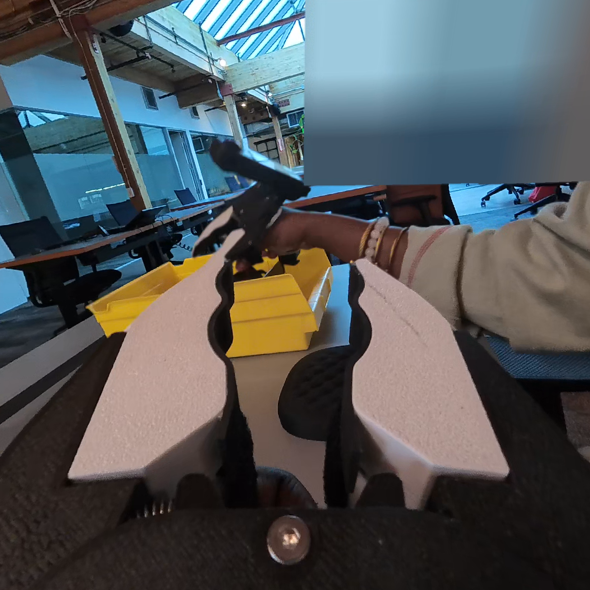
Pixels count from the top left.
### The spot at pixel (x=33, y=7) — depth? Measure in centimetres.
405.0 centimetres

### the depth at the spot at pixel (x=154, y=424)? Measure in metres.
0.070 metres

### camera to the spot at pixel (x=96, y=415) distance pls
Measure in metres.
0.071 metres

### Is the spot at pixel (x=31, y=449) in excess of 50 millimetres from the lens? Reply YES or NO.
YES

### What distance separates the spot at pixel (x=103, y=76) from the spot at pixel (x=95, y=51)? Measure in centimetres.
25.9 centimetres

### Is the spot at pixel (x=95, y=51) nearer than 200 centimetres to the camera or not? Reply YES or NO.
NO

